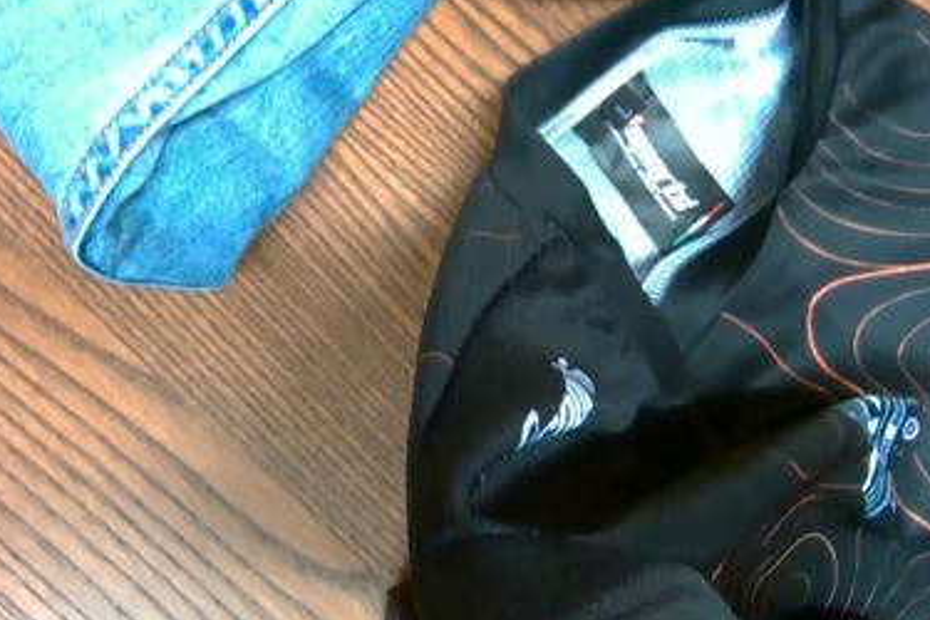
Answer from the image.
Q1. Which image half, left or right, should the arm drop a lid in so it is on the other side from the part of the black garment located at column 894, row 440?
A1. left

Q2. Does dragging the black tag located at column 673, row 194 leftward take it away from the middle of the image?
A2. no

